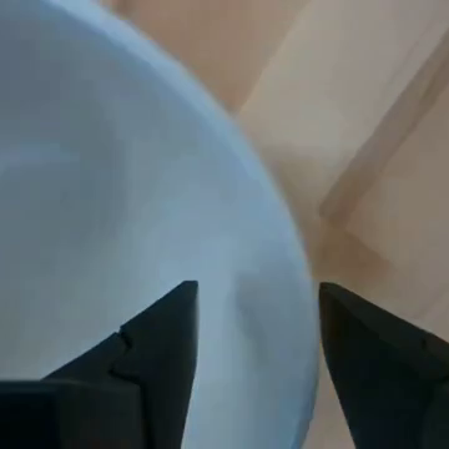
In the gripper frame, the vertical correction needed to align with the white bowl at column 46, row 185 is 22 millimeters up.
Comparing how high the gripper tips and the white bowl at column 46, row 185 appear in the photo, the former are lower.
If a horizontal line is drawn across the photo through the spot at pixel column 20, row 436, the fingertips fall above it.
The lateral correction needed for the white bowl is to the left.
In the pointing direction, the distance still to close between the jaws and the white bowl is 38 millimeters.
